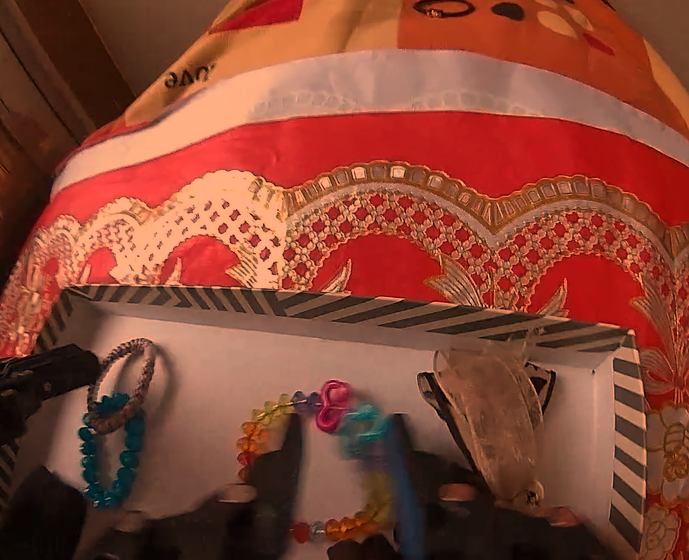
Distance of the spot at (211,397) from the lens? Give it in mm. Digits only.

162

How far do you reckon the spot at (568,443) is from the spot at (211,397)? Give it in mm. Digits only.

166

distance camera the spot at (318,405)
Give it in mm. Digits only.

146

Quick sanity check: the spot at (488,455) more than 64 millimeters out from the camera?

yes

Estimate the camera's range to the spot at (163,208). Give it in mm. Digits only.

222

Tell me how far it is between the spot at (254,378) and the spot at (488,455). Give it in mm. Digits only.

112

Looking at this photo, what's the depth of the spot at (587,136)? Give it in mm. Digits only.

155

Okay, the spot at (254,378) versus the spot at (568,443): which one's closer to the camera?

spot at (568,443)

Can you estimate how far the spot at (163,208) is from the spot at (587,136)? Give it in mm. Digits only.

268

